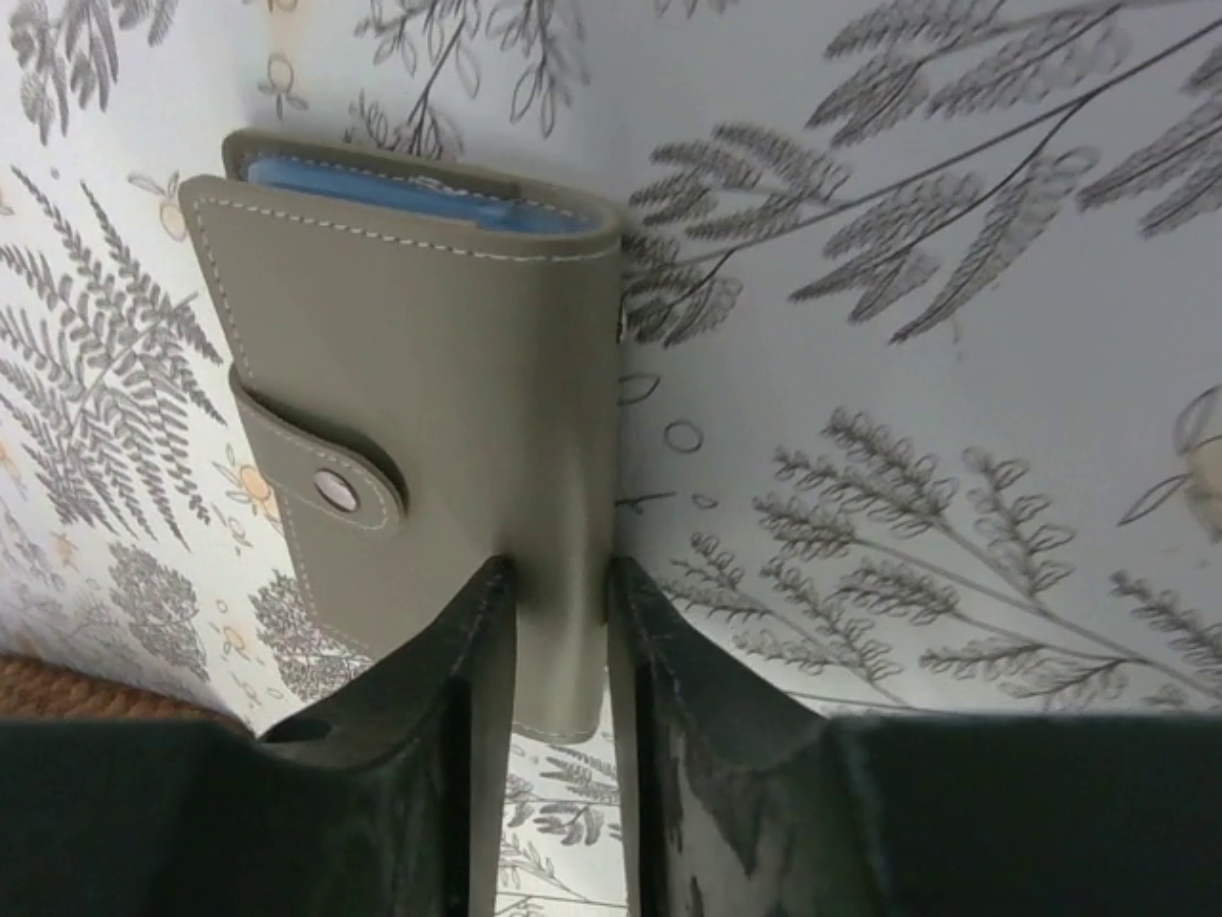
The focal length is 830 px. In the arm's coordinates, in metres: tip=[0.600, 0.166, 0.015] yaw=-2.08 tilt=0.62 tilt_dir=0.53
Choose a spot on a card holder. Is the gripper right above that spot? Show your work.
Card holder: pixel (421, 325)
Where the gripper would land: (562, 569)
Error right in the image: about -0.020 m
Error up in the image: about 0.046 m
Image right, in the arm's axes = (cos(yaw), sin(yaw)) = (cos(-2.08), sin(-2.08)) = (-0.487, -0.873)
Image up, in the arm's axes = (-sin(yaw), cos(yaw)) = (0.873, -0.487)
Move = error right * image right + error up * image up = -0.020 * (-0.487, -0.873) + 0.046 * (0.873, -0.487) = (0.050, -0.005) m
Goal = tip + move = (0.600, 0.166) + (0.050, -0.005) = (0.650, 0.161) m
Length of the move = sqrt(0.050^2 + (-0.005)^2) = 0.050 m
Lined up (within 0.02 m)? 0.050 >= 0.02, so no
